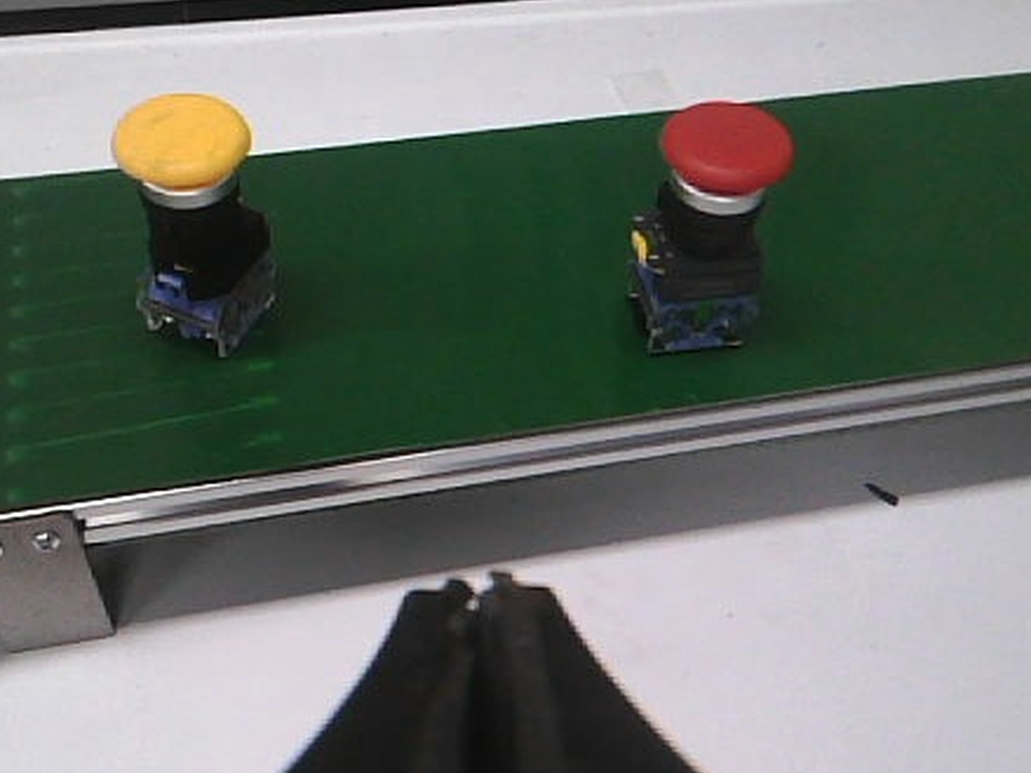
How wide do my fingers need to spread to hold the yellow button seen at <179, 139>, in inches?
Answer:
Around 1.4 inches
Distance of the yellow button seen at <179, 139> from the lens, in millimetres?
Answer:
Around 315 millimetres
